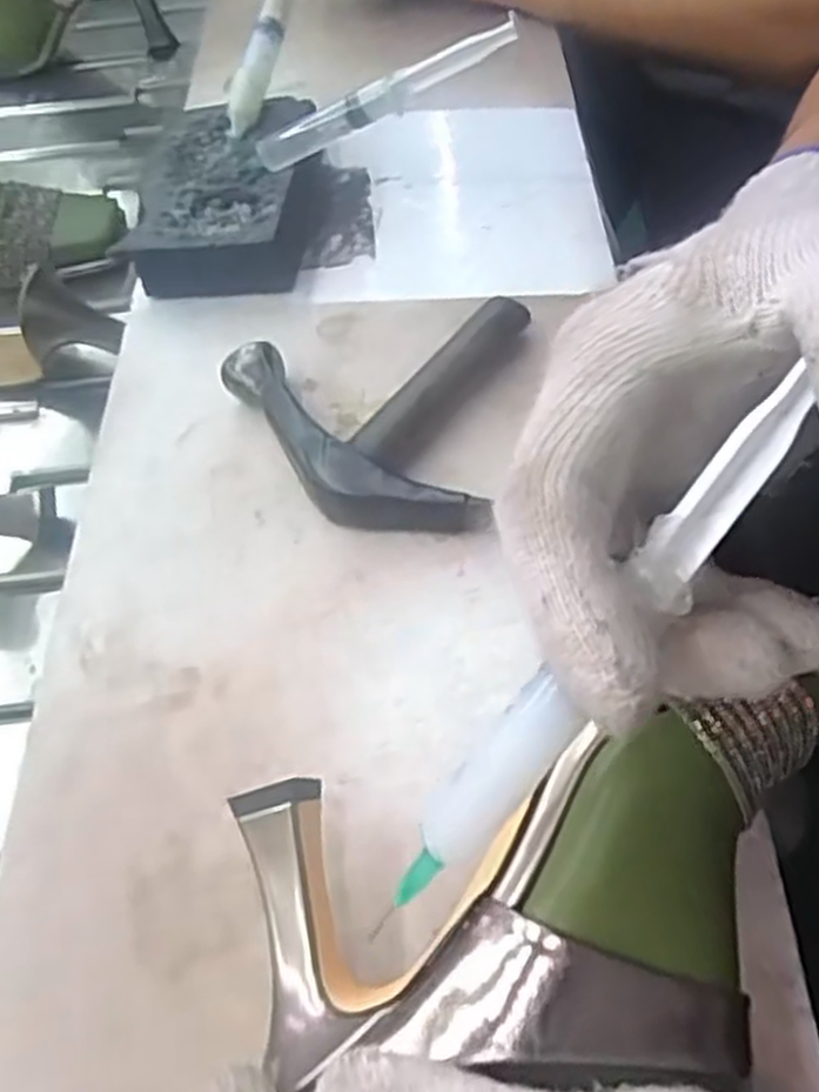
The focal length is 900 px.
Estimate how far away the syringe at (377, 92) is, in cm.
44.3
